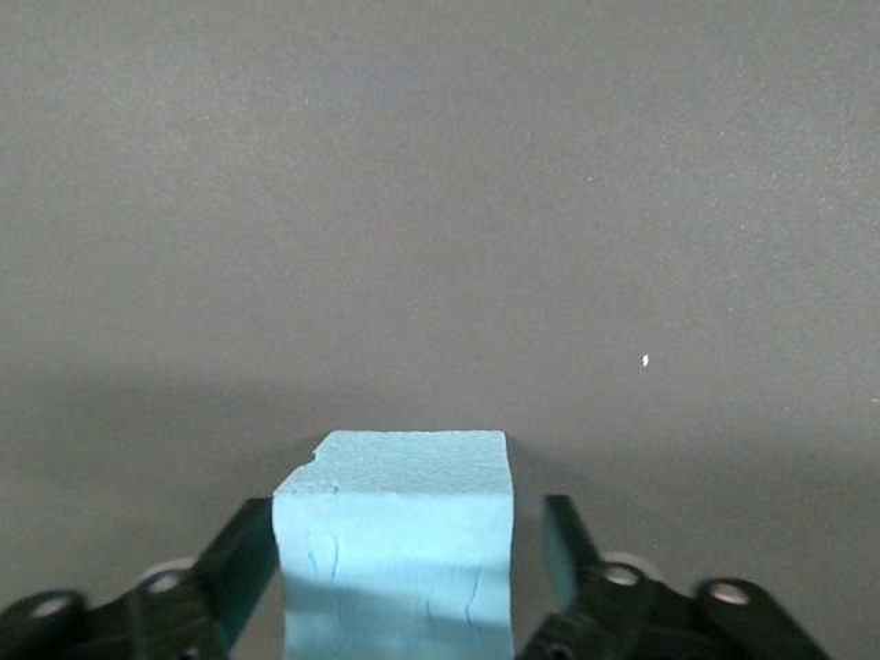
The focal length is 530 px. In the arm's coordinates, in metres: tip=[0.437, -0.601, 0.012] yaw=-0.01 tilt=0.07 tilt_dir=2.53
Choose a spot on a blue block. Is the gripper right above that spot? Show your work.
Blue block: pixel (396, 550)
Where the gripper would land: (410, 537)
Offset right in the picture ~ 0.002 m
Offset up in the picture ~ 0.012 m (as if seen from straight overhead; perspective puts the point's pixel below the landing spot)
Picture right, in the arm's axes = (cos(yaw), sin(yaw)) = (cos(-0.01), sin(-0.01)) = (1.000, -0.010)
Picture up, in the arm's axes = (-sin(yaw), cos(yaw)) = (0.010, 1.000)
Move = offset right * picture right + offset up * picture up = 0.002 * (1.000, -0.010) + 0.012 * (0.010, 1.000) = (0.002, 0.012) m
Goal = tip + move = (0.437, -0.601) + (0.002, 0.012) = (0.439, -0.589) m
Distance to move = sqrt(0.002**2 + 0.012**2) = 0.012 m
Lined up (within 0.02 m)? 0.012 < 0.02, so yes
